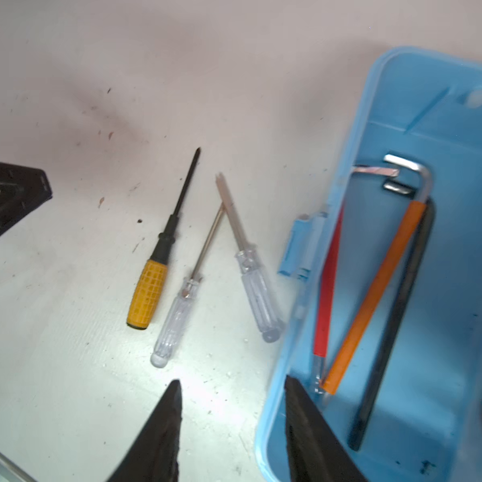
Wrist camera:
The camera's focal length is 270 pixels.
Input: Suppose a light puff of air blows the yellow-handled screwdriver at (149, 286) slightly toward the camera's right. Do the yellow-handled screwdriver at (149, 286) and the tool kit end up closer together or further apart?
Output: closer together
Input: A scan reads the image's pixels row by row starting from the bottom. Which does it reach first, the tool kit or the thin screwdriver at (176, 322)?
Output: the thin screwdriver
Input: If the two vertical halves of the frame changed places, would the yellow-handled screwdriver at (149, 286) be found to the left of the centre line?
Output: no
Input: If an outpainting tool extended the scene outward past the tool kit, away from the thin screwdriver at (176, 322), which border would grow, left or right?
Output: right
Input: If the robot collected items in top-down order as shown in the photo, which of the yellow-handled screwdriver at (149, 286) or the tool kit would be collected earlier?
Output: the tool kit
